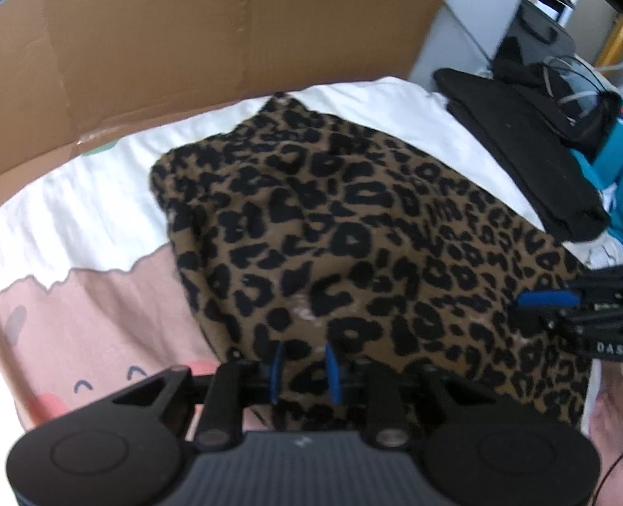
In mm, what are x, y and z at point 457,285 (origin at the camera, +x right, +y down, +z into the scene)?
(105, 22, 202)

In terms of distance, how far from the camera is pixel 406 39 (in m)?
0.30

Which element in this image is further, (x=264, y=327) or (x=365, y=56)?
(x=365, y=56)

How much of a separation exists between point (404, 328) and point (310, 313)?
0.06 m

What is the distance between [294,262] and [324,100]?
8.20 inches

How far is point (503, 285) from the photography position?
0.677 feet

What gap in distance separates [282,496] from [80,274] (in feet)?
0.63

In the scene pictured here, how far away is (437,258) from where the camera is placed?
20.8cm

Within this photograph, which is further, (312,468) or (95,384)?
(95,384)

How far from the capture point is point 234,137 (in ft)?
0.68

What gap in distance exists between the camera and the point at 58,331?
0.458 feet

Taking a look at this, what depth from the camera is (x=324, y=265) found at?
0.17 metres

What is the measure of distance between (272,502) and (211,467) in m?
0.01

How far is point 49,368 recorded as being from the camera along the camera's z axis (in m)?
0.13

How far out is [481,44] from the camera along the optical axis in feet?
1.15

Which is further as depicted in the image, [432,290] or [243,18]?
[243,18]

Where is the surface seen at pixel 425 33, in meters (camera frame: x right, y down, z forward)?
(0.148, -0.286, 0.299)

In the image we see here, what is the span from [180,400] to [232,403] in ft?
0.06

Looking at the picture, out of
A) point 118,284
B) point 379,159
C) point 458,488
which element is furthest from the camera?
point 379,159

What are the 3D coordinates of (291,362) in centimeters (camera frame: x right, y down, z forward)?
(-1.0, 5.7, 15.2)

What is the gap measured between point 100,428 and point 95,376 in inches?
4.65

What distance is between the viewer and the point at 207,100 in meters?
0.30

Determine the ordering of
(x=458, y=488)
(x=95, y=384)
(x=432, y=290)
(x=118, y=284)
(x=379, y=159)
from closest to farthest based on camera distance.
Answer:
(x=458, y=488) < (x=95, y=384) < (x=118, y=284) < (x=432, y=290) < (x=379, y=159)
